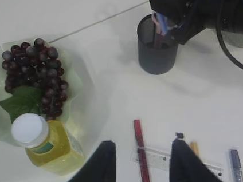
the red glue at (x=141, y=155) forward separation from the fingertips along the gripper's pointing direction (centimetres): 34.1
